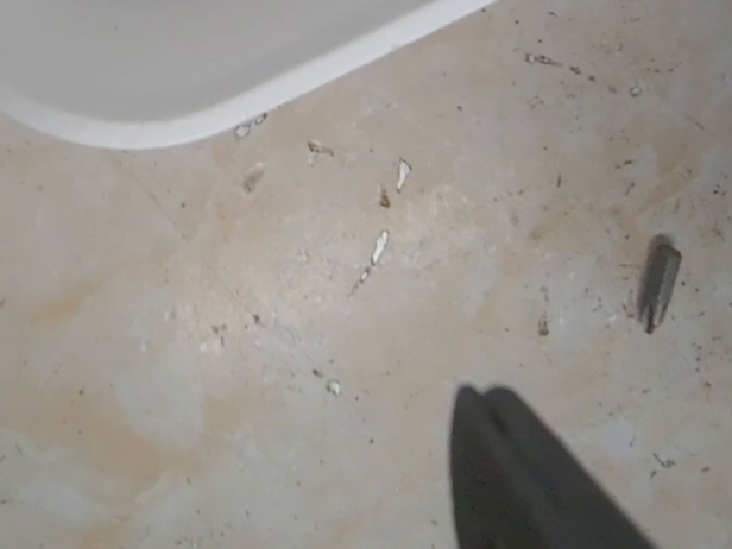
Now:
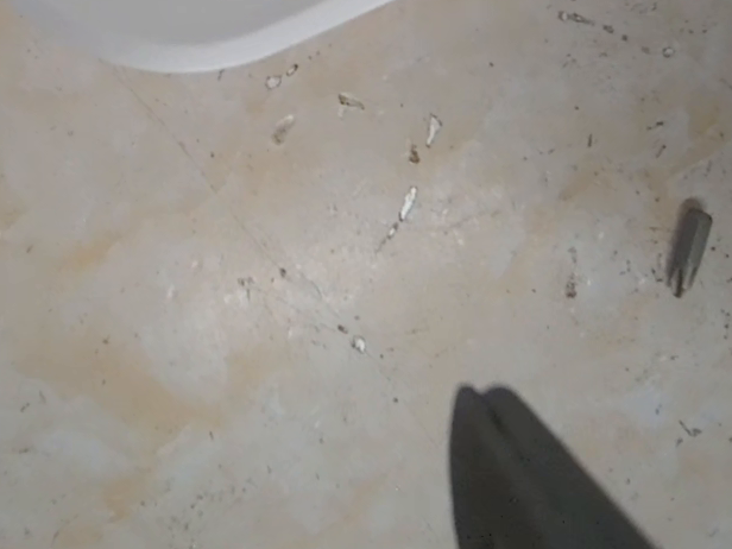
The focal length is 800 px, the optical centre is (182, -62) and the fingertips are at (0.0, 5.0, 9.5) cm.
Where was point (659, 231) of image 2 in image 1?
[629, 268]
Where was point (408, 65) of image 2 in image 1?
[376, 111]
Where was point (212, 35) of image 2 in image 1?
[172, 103]
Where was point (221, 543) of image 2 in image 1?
out of view
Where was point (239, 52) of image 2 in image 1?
[202, 124]
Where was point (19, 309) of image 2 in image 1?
out of view
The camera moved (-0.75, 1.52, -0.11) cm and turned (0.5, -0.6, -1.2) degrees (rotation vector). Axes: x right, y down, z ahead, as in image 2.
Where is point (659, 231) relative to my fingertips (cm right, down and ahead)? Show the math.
Same point in image 1: (629, 268)
Lens distortion: small
Corrected for the turn = (629, 268) rotated by (-0.5, 0.6, 1.2) degrees = (635, 288)
Parallax in y = 288 - 231 = 57 px
Pixels from centre = 288 - (-62) = 350 px
Depth = (focal length * move down - pixels from centre * move ahead) / parallax = (800 * 1.52 - 350 * (-0.11)) / 57 = (1216 - (-38.5)) / 57 = 1254.5 / 57 = 22.0 cm
Right of the camera ~ 13.1 cm
Down from the camera ~ 7.6 cm
From the fingertips = (right, down, depth) - fingertips = (13.1, 7.6, 22.0) - (0.0, 5.0, 9.5) = (13.1, 2.6, 12.5) cm
Is that point where the fingertips would close? no
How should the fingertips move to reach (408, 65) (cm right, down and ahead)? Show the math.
Same point in image 1: (376, 111)
Lens distortion: small
Corrected for the turn = (376, 111) rotated by (-0.5, 0.6, 1.2) degrees = (382, 123)
Parallax in y = 123 - 65 = 58 px
Pixels from centre = 123 - (-62) = 185 px
Depth = (focal length * move down - pixels from centre * move ahead) / parallax = (800 * 1.52 - 185 * (-0.11)) / 58 = (1216 - (-20.35)) / 58 = 1236.35 / 58 = 21.3 cm
Right of the camera ~ 6.0 cm
Down from the camera ~ 3.2 cm
From the fingertips = (right, down, depth) - fingertips = (6.0, 3.2, 21.3) - (0.0, 5.0, 9.5) = (6.0, -1.8, 11.8) cm
Is that point where the fingertips would close? no
